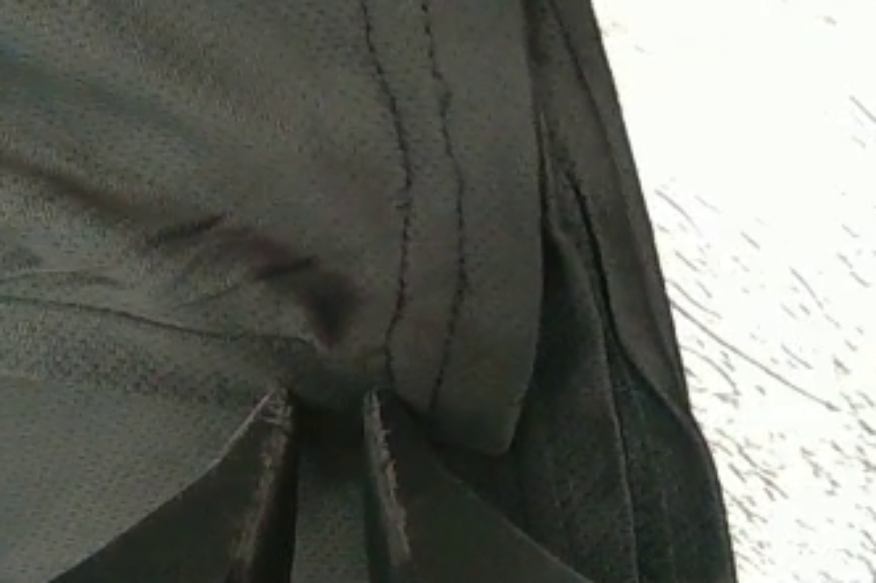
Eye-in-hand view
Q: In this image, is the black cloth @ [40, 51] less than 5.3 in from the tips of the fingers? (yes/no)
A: Yes.
